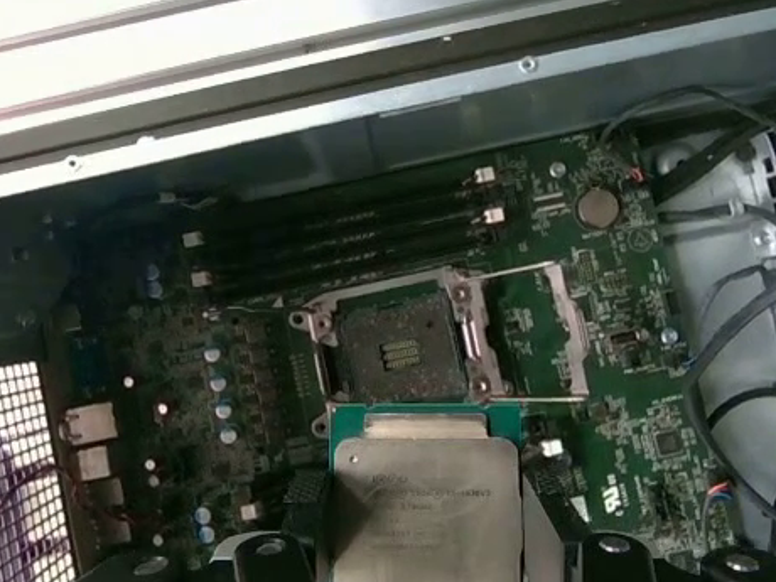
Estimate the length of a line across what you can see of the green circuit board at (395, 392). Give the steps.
True size ≈ 28.4 cm
Opposite edges: (122, 441), (684, 341)
Size in pixels = √((684 - 122)² + (441 - 341)²) = 571 px
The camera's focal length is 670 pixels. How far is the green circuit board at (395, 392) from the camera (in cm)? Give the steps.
Distance from the camera = focal length · true size / size in pixels = 670 · 28.4 / 571 = 33.3 cm
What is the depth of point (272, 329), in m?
0.341
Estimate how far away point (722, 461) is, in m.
0.323
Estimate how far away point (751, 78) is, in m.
0.314
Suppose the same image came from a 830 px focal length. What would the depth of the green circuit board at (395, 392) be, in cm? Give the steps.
Distance from the camera = focal length · true size / size in pixels = 830 · 28.4 / 571 = 41.3 cm
